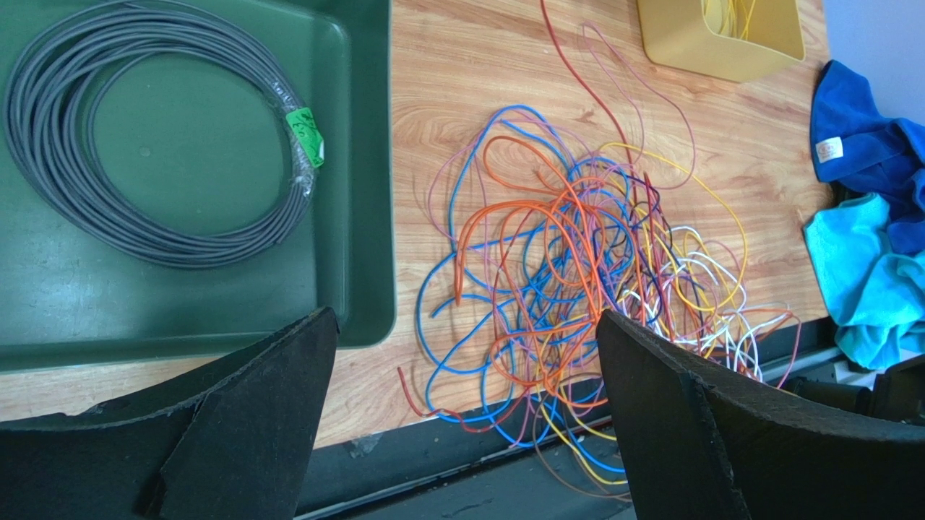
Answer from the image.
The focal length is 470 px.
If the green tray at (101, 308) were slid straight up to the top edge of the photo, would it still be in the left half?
yes
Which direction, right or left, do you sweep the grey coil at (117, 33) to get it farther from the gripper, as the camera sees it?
left
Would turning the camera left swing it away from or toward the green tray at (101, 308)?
toward
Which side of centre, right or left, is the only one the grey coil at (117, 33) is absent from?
right
